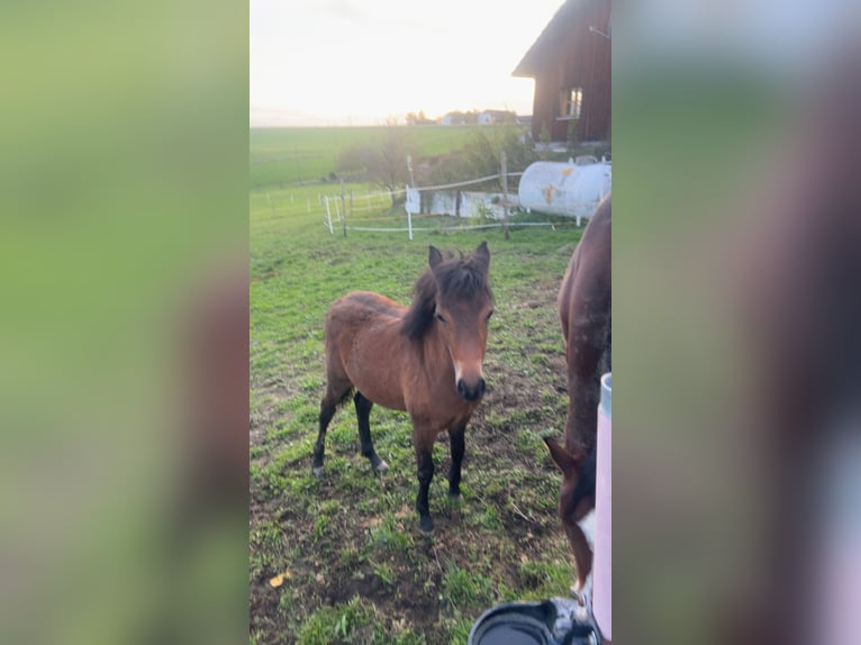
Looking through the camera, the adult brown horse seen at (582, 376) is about 2.27 metres away.
